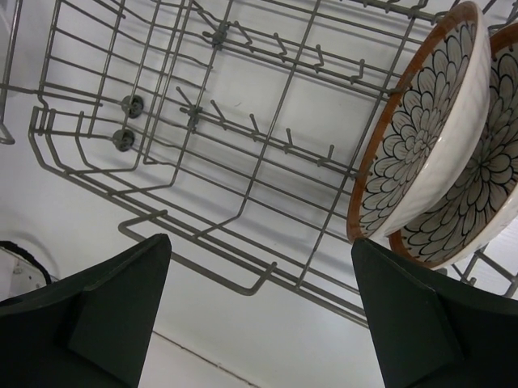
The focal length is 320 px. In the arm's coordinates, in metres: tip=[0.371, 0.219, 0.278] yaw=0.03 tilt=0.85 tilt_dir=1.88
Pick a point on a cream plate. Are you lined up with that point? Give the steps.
Cream plate: at (486, 186)
Where the gripper would land if lowered vertically: (323, 205)
Offset right in the image ≈ 0.142 m
Offset up in the image ≈ 0.027 m
Image right, in the arm's axes = (cos(yaw), sin(yaw)) = (cos(0.03), sin(0.03)) = (1.000, 0.030)
Image up, in the arm's axes = (-sin(yaw), cos(yaw)) = (-0.030, 1.000)
Move = offset right × image right + offset up × image up = 0.142 × (1.000, 0.030) + 0.027 × (-0.030, 1.000) = (0.141, 0.031) m
Goal = tip + move = (0.371, 0.219) + (0.141, 0.031) = (0.512, 0.250) m
Length of the move = √(0.141² + 0.031²) = 0.144 m
Lined up (within 0.02 m)? 0.144 ≥ 0.02, so no
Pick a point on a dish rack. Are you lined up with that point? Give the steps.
Dish rack: at (243, 218)
Where the gripper would land if lowered vertically: (323, 205)
Offset right in the image ≈ -0.114 m
Offset up in the image ≈ -0.022 m
Image right, in the arm's axes = (cos(yaw), sin(yaw)) = (cos(0.03), sin(0.03)) = (1.000, 0.030)
Image up, in the arm's axes = (-sin(yaw), cos(yaw)) = (-0.030, 1.000)
Move = offset right × image right + offset up × image up = -0.114 × (1.000, 0.030) + (-0.022) × (-0.030, 1.000) = (-0.113, -0.025) m
Goal = tip + move = (0.371, 0.219) + (-0.113, -0.025) = (0.258, 0.194) m
Length of the move = √((-0.113)² + (-0.025)²) = 0.116 m
Lined up (within 0.02 m)? 0.116 ≥ 0.02, so no
